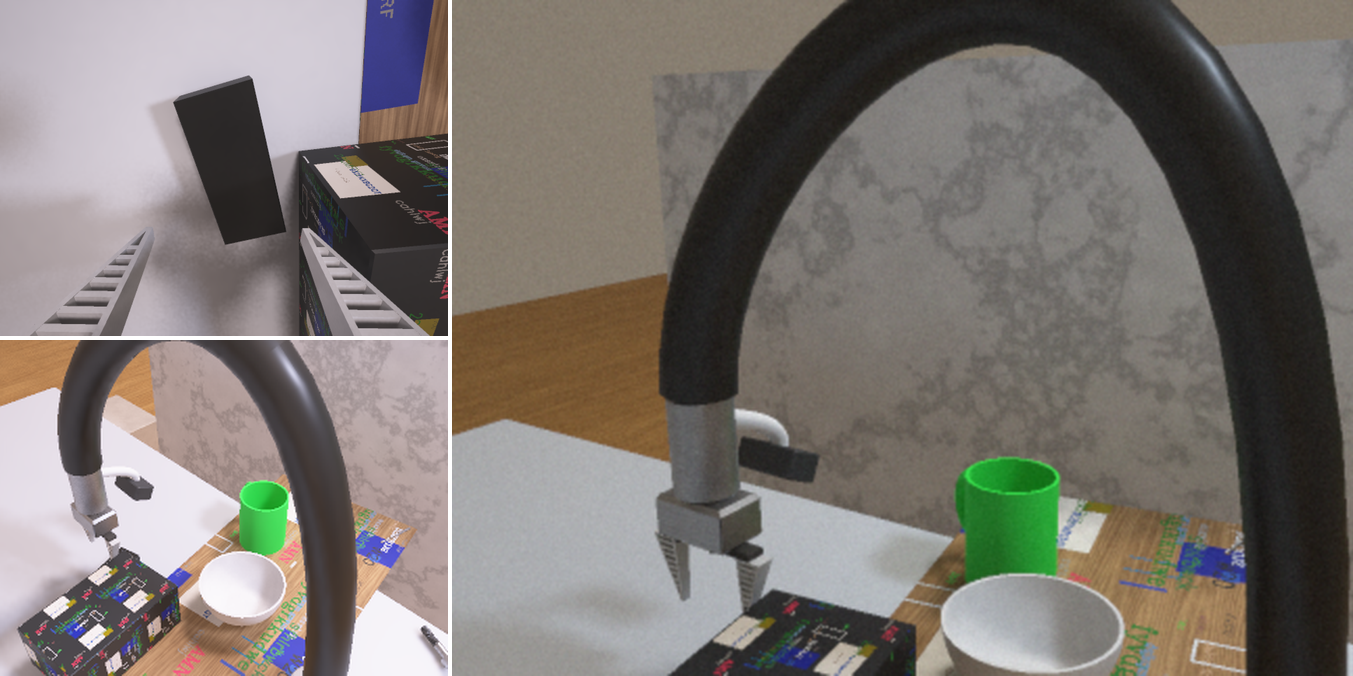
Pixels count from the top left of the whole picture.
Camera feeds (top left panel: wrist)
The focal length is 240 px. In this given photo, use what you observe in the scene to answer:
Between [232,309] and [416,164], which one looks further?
[232,309]

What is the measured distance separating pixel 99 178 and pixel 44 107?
0.162ft

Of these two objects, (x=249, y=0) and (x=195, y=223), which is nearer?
(x=249, y=0)

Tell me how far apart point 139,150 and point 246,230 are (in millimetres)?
81

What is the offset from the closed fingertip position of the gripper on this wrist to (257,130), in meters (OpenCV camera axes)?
(0.015, -0.046, 0.020)

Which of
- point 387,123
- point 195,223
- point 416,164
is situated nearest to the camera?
point 416,164

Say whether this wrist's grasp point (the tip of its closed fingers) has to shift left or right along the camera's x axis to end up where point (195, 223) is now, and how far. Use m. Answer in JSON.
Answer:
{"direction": "left", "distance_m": 0.021}

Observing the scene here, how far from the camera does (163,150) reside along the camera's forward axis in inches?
5.83

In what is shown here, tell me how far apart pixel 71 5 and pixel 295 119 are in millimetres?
126

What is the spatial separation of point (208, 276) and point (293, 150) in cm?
11.9

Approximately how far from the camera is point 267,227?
146 millimetres

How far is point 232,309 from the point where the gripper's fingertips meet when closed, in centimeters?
14.4

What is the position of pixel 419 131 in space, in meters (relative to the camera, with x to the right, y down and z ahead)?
(0.112, -0.021, 0.141)

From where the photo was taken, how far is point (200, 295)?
0.665 feet

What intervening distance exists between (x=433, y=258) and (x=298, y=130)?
8.7cm

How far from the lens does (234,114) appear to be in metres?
0.12

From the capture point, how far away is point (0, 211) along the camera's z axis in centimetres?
16.9

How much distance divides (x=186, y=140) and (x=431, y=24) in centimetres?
13.6

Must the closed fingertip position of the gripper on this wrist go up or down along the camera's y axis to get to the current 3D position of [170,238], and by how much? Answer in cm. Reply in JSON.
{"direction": "down", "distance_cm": 2.4}

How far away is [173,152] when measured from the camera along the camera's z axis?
0.15 m

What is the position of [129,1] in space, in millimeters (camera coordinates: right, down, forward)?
(-45, -79, 116)

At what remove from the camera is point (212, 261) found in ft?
0.61

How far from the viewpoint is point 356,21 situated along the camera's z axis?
119 mm

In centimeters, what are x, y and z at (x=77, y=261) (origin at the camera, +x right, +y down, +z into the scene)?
(-11.2, 7.2, 18.8)

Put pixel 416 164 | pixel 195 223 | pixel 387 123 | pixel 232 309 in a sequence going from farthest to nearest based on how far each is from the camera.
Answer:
pixel 232 309, pixel 195 223, pixel 387 123, pixel 416 164

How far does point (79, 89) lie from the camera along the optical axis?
134 mm
